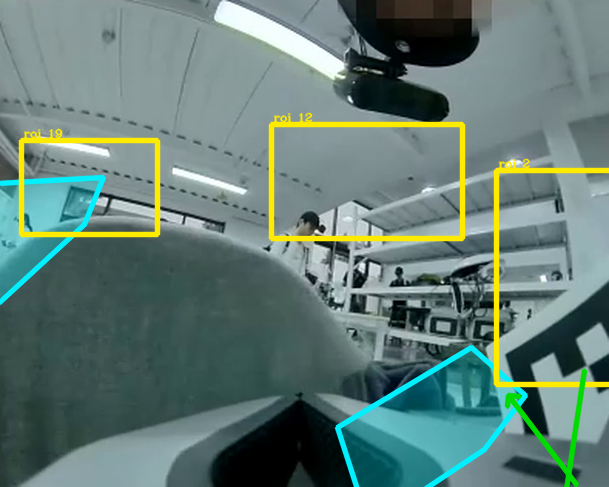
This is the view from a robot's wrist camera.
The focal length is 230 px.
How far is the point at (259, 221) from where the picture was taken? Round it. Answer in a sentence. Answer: In this image, the depth of the point at (259, 221) is roughly 5.7m.
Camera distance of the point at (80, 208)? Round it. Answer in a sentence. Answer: In camera coordinates, the point at (80, 208) has a depth of 3.7m.
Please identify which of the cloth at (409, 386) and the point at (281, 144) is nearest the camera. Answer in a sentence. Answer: Looking at the cloth at (409, 386) and the point at (281, 144), the camera sits closer to the cloth at (409, 386).
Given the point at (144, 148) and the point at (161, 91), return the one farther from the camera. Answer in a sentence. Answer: Ranking the point at (144, 148) and the point at (161, 91) by depth, the farther comes out as the point at (144, 148).
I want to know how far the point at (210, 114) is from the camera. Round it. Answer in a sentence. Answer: Judging by eye, the point at (210, 114) is 2.7m from the camera.
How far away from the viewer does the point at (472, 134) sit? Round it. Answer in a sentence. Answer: The distance from the camera to the point at (472, 134) is 2.4m.
